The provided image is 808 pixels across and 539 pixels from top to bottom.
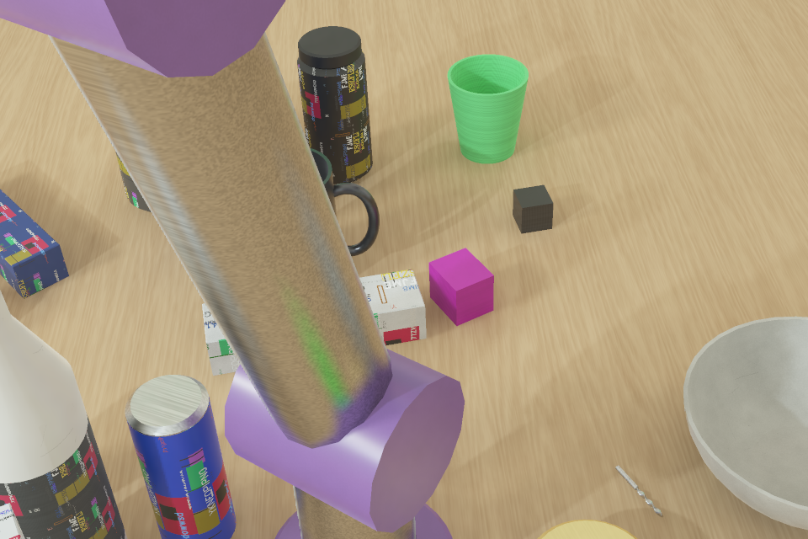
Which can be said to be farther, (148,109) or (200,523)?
(200,523)

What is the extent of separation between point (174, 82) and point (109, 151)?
821 millimetres

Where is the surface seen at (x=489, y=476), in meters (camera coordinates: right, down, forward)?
(0.063, 0.152, 0.826)

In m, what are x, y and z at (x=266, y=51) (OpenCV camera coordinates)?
(-0.052, -0.082, 0.424)

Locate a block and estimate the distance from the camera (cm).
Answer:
(533, 209), 102.8 cm

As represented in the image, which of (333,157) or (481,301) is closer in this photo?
(481,301)

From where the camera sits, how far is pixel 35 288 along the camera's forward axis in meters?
1.00

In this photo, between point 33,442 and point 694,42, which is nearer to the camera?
point 33,442

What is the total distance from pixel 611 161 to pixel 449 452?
1.779 ft

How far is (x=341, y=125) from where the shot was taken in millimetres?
1066

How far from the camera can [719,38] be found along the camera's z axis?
130.7 cm

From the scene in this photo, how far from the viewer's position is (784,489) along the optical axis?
800 millimetres

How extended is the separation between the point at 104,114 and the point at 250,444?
10.68 inches

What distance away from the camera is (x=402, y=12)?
1.39 meters

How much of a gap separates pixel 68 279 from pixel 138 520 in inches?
11.65

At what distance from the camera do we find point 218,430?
0.87 metres

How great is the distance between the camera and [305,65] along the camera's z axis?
1.04m

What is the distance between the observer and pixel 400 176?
1122 mm
